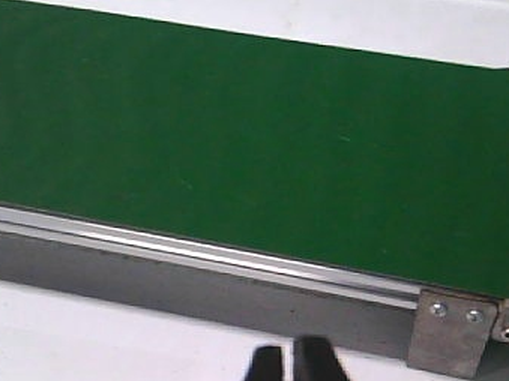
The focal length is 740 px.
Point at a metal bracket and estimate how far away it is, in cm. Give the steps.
Location: (455, 323)
Endpoints: (413, 325), (487, 340)
Size in pixels = sqrt((487 - 413)^2 + (340 - 325)^2) = 76 px
Actual size ≈ 3.3 cm
Depth = focal length * actual size / size in pixels = 740 * 3.3 / 76 = 32.1 cm
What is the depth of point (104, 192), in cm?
34.9
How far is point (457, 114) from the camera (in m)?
0.381
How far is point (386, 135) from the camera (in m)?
0.372
